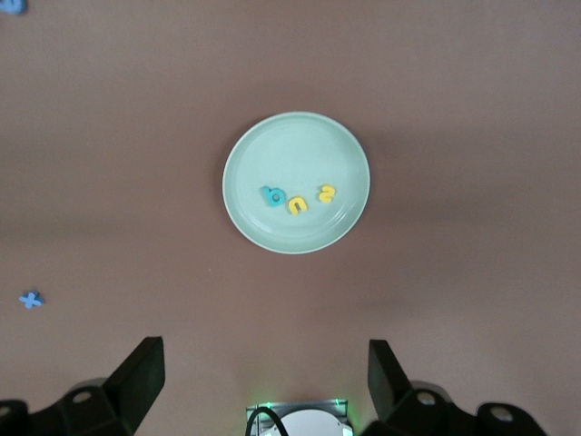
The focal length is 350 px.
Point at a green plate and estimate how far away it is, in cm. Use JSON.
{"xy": [297, 153], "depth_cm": 47.5}
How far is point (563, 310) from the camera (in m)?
0.627
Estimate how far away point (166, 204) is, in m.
0.491
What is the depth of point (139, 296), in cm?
54.7
